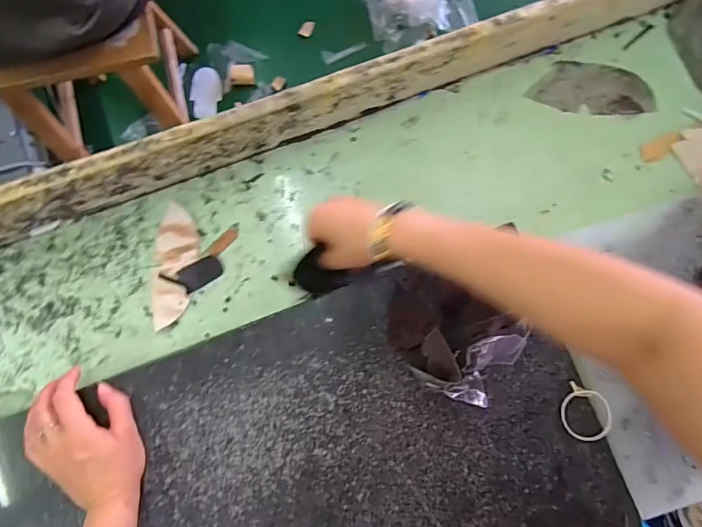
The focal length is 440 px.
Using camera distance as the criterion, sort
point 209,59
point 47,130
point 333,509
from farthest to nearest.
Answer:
point 209,59, point 47,130, point 333,509

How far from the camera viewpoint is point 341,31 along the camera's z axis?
52.06 inches

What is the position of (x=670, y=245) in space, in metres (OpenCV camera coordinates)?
(0.342, -0.019, 0.490)

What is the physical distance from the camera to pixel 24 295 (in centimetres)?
47.8

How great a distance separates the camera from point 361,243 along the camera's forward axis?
41.1cm

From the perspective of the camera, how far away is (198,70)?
1.280m

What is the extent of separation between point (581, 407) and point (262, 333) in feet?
1.110

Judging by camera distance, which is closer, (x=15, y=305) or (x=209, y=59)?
(x=15, y=305)

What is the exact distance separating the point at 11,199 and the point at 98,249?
107 mm

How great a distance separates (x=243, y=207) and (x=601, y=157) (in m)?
0.419

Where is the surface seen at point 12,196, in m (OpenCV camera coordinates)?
(-0.314, -0.062, 0.395)

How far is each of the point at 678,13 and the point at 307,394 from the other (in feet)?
1.986

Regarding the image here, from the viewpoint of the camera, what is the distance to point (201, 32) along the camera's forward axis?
1326 millimetres

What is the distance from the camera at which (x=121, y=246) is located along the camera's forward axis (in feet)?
1.608

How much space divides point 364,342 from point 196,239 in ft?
0.720

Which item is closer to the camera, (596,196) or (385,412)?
(385,412)

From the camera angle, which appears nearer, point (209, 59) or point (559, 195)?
point (559, 195)

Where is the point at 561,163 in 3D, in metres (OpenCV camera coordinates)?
(0.242, -0.116, 0.523)

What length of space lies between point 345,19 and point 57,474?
1331 millimetres

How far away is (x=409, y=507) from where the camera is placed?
44.9 centimetres

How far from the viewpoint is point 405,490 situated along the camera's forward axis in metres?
0.450

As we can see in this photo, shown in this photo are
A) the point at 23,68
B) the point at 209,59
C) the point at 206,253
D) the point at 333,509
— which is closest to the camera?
the point at 333,509

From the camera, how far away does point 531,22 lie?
449 mm
